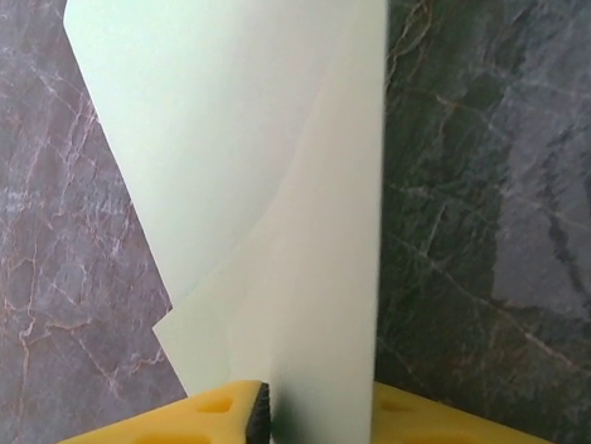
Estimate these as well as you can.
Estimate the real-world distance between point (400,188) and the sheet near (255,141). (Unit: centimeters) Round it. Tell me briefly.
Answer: Measured in 3D, the distance from point (400,188) to the sheet near (255,141) is 3 centimeters.
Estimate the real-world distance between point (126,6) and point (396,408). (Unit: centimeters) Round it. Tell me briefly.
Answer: Measured in 3D, the distance from point (126,6) to point (396,408) is 12 centimeters.
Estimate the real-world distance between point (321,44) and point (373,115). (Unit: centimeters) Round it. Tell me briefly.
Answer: Measured in 3D, the distance from point (321,44) to point (373,115) is 2 centimeters.
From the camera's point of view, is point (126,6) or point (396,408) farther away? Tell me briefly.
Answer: Checking point (396,408) against point (126,6), the farther from the camera turns out to be point (126,6).
